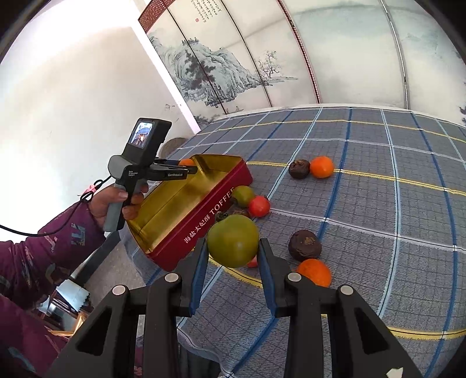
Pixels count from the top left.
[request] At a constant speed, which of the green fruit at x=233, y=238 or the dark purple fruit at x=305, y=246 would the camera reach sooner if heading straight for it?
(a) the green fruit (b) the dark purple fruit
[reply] a
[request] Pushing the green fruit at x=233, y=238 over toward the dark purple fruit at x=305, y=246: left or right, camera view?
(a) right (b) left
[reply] a
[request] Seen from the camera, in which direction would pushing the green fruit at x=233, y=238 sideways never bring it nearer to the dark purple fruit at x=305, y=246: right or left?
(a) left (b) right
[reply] a
